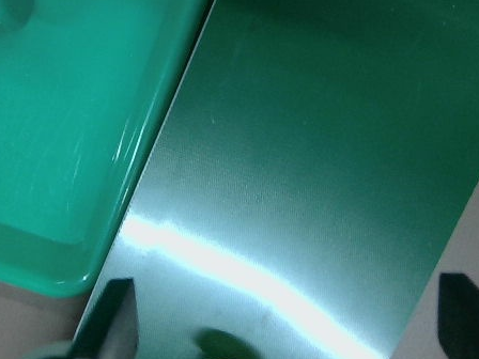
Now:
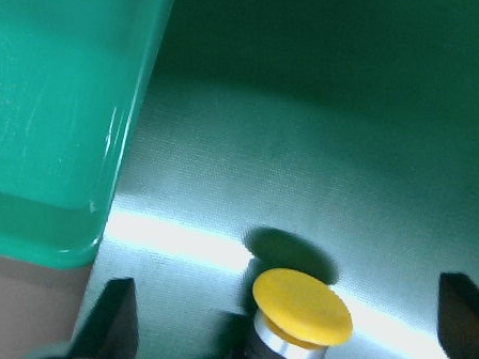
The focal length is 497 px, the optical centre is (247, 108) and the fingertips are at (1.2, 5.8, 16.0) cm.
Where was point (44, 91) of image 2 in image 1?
[53, 142]
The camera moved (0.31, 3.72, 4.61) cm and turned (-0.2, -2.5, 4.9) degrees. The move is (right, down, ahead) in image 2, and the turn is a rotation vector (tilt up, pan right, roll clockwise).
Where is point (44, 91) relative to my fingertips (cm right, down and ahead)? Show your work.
Match in image 1: (53, 142)
Lens distortion: small
Without the rotation = (53, 142) rotated by (0.2, 2.5, -4.9) degrees = (81, 155)
Shift in y = 155 - 91 = 64 px
Pixels from centre = 155 - 108 = 47 px
Depth = (focal length × move down - pixels from centre × move ahead) / shift = (497 × 3.72 - 47 × 4.61) / 64 = (1848.84 - 216.67) / 64 = 1632.17 / 64 = 25.5 cm
Right of the camera = (x - centre x) × depth / focal length = (44 - 247) × 25.5 / 497 = -10.4 cm
Down from the camera = (y - centre y) × depth / focal length = (91 - 108) × 25.5 / 497 = -0.9 cm
Offset = (right, down, depth) - fingertips = (-10.4, -0.9, 25.5) - (1.2, 5.8, 16.0) = (-11.6, -6.7, 9.5) cm
Between the fingers? no
